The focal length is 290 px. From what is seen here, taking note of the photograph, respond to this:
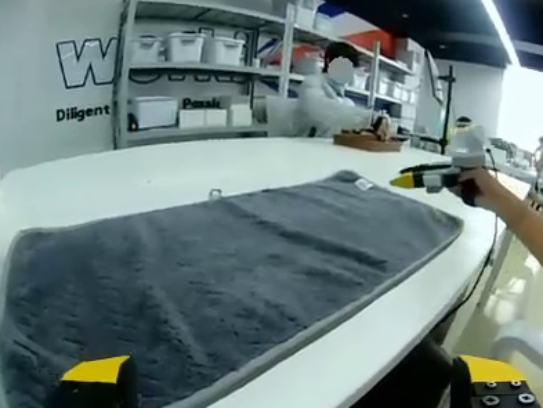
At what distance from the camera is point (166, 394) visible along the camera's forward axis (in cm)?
14.7

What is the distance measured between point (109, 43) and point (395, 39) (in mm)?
4705

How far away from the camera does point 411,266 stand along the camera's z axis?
32.3 centimetres

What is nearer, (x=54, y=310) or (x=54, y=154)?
(x=54, y=310)

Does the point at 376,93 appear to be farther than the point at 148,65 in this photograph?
Yes

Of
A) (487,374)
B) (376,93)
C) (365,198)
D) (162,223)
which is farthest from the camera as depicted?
(376,93)

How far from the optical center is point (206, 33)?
2599 mm

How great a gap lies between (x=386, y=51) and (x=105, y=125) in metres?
4.560

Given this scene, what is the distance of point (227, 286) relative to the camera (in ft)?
0.876

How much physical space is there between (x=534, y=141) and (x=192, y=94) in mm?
5503

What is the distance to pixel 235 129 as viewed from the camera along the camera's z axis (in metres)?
2.685

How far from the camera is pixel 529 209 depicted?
33.9cm

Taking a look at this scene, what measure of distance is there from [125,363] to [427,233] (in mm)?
451

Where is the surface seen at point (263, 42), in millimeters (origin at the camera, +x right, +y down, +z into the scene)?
(-121, -1880, 3038)

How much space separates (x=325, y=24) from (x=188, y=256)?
3.365 m

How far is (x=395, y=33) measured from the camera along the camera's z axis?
4427 mm

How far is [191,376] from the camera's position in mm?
164

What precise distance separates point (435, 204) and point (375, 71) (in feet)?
11.167

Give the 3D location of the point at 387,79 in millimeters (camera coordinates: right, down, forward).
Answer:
(1670, -1881, 3830)

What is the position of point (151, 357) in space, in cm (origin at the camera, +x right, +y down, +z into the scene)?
(-8.7, 10.6, 17.5)

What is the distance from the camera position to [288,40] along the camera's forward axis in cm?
252.2

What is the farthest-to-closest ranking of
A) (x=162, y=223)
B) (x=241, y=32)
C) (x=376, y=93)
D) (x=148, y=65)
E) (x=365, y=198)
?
(x=376, y=93) > (x=241, y=32) > (x=148, y=65) > (x=365, y=198) > (x=162, y=223)

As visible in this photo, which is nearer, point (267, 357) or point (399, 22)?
point (267, 357)
